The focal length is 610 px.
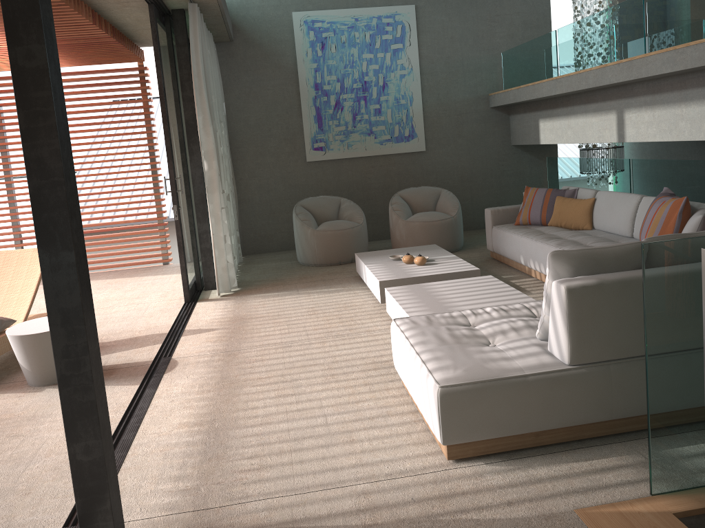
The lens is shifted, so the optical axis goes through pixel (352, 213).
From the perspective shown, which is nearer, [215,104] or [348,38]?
[215,104]

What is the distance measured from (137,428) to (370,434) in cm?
129

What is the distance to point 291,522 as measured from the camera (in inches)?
92.7

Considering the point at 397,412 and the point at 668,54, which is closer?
the point at 397,412

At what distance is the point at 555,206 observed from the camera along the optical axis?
6220 mm

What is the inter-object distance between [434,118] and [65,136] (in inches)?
278

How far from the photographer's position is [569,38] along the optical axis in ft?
22.4

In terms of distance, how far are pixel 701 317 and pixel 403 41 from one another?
6.92 metres

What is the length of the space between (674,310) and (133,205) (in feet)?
35.3

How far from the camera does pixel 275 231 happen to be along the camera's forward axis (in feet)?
28.3

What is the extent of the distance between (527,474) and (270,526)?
1.07m

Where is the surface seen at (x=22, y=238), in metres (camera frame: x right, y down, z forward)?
(-4.45, 0.35, 8.21)

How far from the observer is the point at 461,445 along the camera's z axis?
267cm

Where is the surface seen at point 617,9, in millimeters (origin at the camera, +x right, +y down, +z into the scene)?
(2556, -1970, 5875)

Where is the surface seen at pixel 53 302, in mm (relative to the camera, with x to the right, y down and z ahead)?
(-1043, 311, 2122)

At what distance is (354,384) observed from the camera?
143 inches

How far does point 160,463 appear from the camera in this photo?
114 inches

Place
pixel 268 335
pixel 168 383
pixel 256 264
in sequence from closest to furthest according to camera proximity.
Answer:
pixel 168 383
pixel 268 335
pixel 256 264

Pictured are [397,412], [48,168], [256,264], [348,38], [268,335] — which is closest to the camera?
[48,168]

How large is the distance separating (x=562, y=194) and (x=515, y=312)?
3.23 meters

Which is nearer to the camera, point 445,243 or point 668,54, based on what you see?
point 668,54

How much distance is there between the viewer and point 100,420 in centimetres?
220

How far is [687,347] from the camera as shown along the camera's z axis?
2276mm
